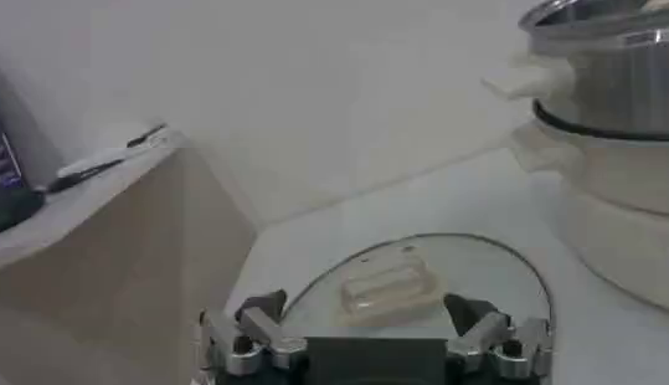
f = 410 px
**Question:** Going by depth from the camera, is the spot at pixel (358, 321) the nearer one relative to the spot at pixel (623, 158)? True or false?
**Answer:** False.

**Question:** Along the viewing direction, how far away is the spot at pixel (582, 150)? In centimetres, please. Leave out the unit.
**Answer:** 28.5

**Question:** Using depth, how far is the spot at pixel (623, 158) from the spot at pixel (55, 237)? In centimetres, please. Leave out the unit.
**Answer:** 48.7

**Question:** Please compare the spot at pixel (55, 237) and the spot at pixel (209, 9) and say which is nearer to the camera.
**Answer:** spot at pixel (55, 237)

